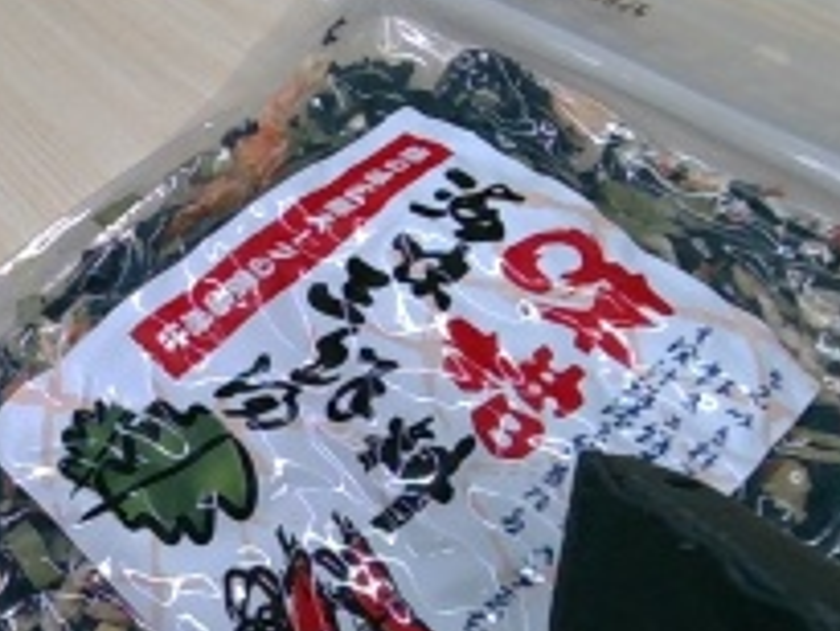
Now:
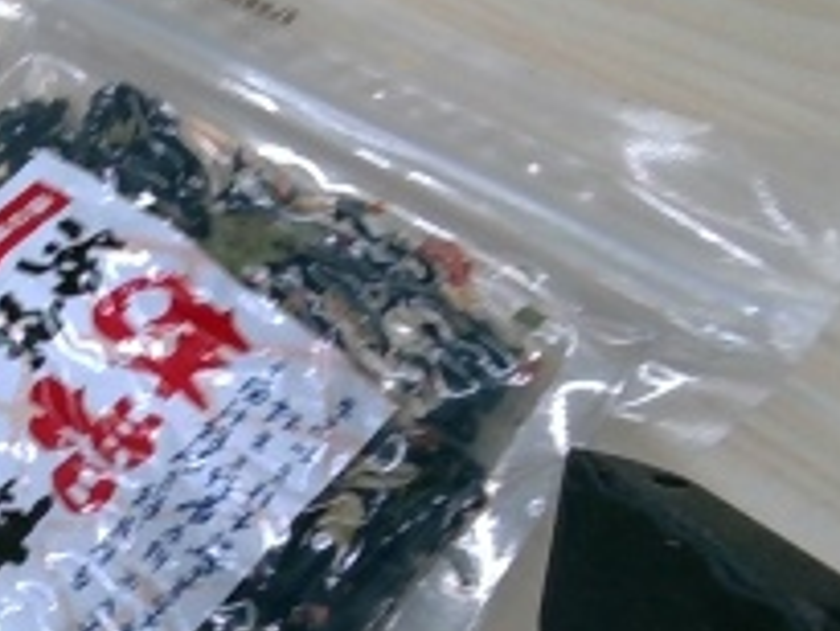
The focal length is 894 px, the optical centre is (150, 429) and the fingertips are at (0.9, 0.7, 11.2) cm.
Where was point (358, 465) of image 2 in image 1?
[798, 435]
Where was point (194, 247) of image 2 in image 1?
[595, 210]
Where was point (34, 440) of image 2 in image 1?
[451, 379]
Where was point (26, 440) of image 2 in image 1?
[442, 378]
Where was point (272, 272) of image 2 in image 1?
[674, 242]
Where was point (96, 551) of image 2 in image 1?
[529, 496]
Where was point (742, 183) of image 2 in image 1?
out of view
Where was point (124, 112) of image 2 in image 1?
[490, 78]
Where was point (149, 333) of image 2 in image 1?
[564, 286]
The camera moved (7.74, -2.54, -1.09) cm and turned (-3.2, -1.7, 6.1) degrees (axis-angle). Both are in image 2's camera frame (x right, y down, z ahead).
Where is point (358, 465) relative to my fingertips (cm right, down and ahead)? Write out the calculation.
Match in image 1: (798, 435)
Lens distortion: small
Corrected for the turn = (798, 435) rotated by (3.2, 1.7, -6.1) degrees = (836, 313)
Shift in x = 836 − 358 = 478 px
Pixels from centre = 836 − 150 = 686 px
Depth = (focal length × move right − pixels from centre × move ahead) ÷ shift = (894 × 7.74 − 686 × (-1.09)) ÷ 478 = (6919.56 − (-747.74)) ÷ 478 = 7667.3 ÷ 478 = 16.0 cm
Right of the camera = (x − centre x) × depth ÷ focal length = (358 − 150) × 16.0 ÷ 894 = 3.7 cm
Down from the camera = (y − centre y) × depth ÷ focal length = (465 − 429) × 16.0 ÷ 894 = 0.6 cm
Offset = (right, down, depth) − fingertips = (3.7, 0.6, 16.0) − (0.9, 0.7, 11.2) = (2.8, -0.1, 4.8) cm
Would closing now pinch that exact spot? no
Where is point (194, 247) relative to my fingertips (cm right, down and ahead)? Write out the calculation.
Match in image 1: (595, 210)
Lens distortion: small
Corrected for the turn = (595, 210) rotated by (3.2, 1.7, -6.1) degrees = (607, 103)
Shift in x = 607 − 194 = 413 px
Pixels from centre = 607 − 150 = 457 px
Depth = (focal length × move right − pixels from centre × move ahead) ÷ shift = (894 × 7.74 − 457 × (-1.09)) ÷ 413 = (6919.56 − (-498.13)) ÷ 413 = 7417.69 ÷ 413 = 18.0 cm
Right of the camera = (x − centre x) × depth ÷ focal length = (194 − 150) × 18.0 ÷ 894 = 0.9 cm
Down from the camera = (y − centre y) × depth ÷ focal length = (247 − 429) × 18.0 ÷ 894 = -3.7 cm
Offset = (right, down, depth) − fingertips = (0.9, -3.7, 18.0) − (0.9, 0.7, 11.2) = (0.0, -4.4, 6.8) cm
Would closing now pinch that exact spot? no
